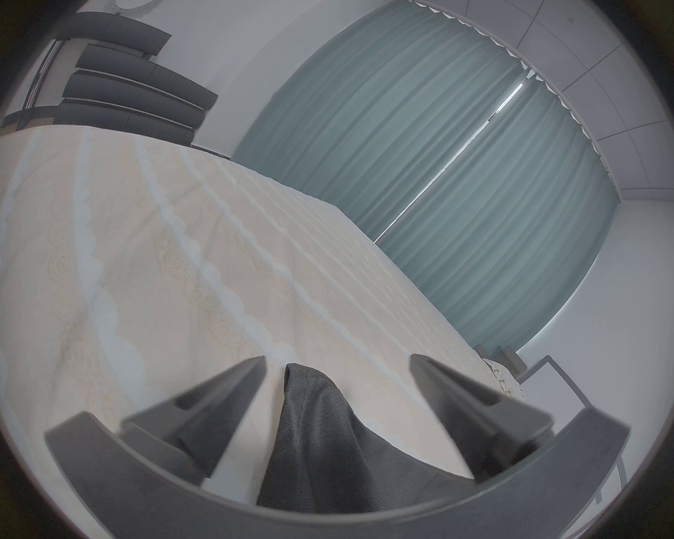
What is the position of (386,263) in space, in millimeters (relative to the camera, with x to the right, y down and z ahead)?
(237, -31, 827)

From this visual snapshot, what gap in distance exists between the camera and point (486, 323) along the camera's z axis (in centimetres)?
126.5

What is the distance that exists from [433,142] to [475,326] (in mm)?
1543

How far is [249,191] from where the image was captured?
29.1 cm

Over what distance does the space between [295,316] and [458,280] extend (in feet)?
4.864

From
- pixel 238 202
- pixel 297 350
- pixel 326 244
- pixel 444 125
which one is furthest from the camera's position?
pixel 444 125

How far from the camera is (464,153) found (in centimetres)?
104.5

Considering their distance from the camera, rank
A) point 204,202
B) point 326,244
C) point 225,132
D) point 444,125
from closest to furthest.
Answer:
1. point 204,202
2. point 326,244
3. point 444,125
4. point 225,132

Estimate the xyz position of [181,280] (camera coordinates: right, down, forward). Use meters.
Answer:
(-0.099, 0.007, 0.096)

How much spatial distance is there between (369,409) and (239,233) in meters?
0.208

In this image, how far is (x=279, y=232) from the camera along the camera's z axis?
0.257m

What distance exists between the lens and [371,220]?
1361 millimetres

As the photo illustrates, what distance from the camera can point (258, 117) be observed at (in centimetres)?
147.6

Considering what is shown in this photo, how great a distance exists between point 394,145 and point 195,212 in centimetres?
151.8

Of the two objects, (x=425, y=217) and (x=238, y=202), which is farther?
(x=425, y=217)

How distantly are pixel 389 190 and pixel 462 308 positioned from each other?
1.106 m

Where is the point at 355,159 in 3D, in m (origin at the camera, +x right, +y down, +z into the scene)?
(0.157, -0.887, 1.323)

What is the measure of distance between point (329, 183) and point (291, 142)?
1.913 ft

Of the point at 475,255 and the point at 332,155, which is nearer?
the point at 475,255

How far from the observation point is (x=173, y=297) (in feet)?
0.278

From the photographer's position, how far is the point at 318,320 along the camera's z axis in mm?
170

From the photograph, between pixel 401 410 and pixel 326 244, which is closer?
pixel 401 410

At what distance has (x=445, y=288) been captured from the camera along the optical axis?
128.6 centimetres
